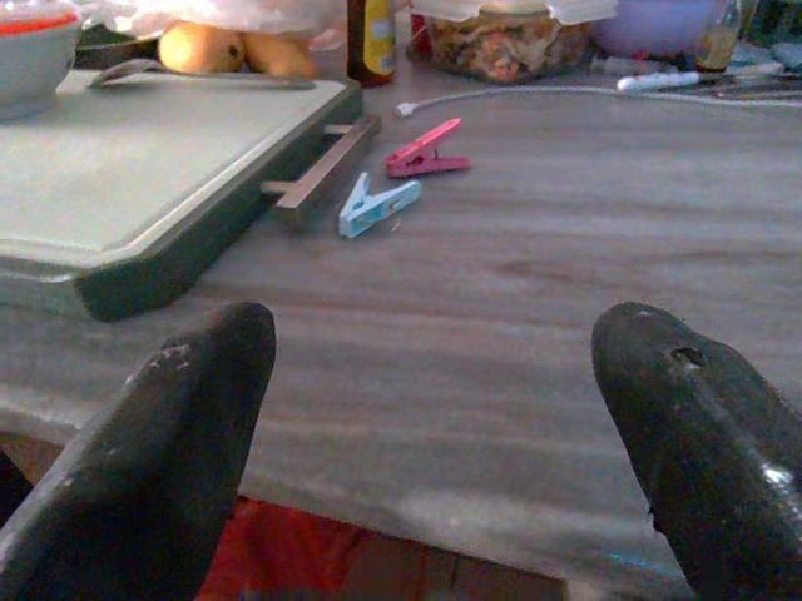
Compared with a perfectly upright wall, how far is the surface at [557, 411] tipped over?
90°

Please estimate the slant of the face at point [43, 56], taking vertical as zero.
25°

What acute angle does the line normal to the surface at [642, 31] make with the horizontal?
1°

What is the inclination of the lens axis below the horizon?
38°

